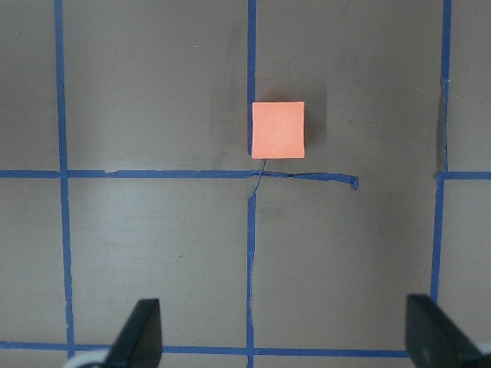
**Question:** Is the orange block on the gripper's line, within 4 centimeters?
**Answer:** no

